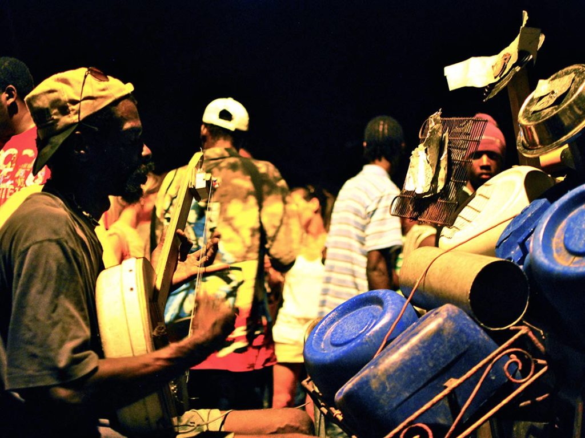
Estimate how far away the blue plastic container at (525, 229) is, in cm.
245.9
